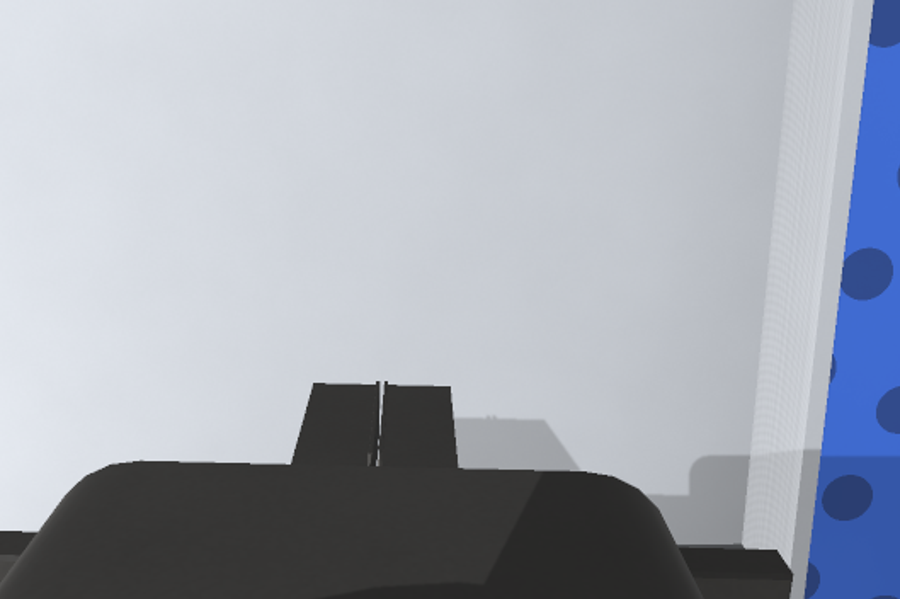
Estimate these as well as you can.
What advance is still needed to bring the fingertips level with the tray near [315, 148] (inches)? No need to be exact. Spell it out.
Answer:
Three inches.
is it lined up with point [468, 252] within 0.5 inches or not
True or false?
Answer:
False.
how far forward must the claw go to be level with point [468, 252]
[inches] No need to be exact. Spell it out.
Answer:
Three inches.
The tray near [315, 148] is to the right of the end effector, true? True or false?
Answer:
False.
